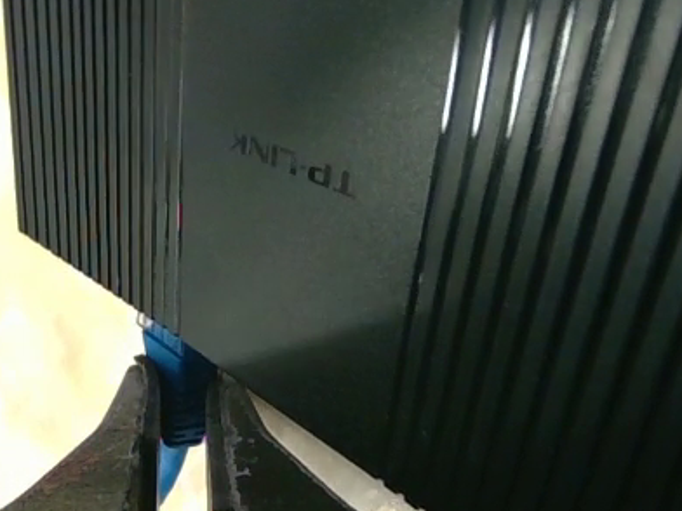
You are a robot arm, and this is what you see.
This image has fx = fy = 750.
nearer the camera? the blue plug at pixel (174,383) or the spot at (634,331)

The spot at (634,331).

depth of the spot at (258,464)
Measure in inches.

Approximately 3.6 in.

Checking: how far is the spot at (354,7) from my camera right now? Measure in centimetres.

Approximately 8.4 cm.

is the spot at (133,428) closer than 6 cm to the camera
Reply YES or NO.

NO.

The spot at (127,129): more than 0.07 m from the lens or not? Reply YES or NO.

YES.

